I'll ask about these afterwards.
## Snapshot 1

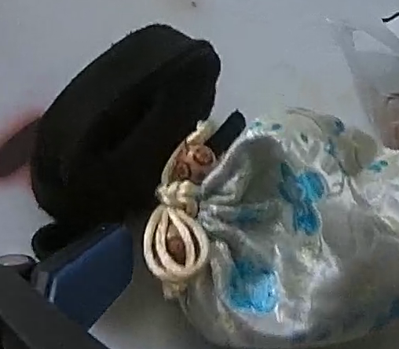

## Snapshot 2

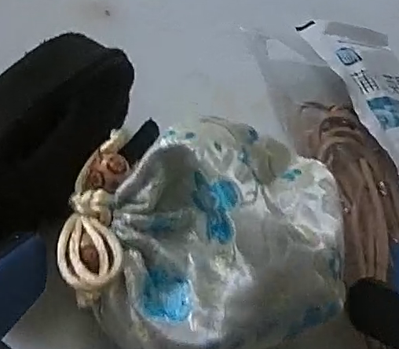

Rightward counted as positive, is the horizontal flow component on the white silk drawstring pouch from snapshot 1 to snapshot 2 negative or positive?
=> Negative
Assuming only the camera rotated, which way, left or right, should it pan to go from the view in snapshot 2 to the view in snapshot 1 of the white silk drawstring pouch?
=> Left
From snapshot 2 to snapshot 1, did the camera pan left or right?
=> Left
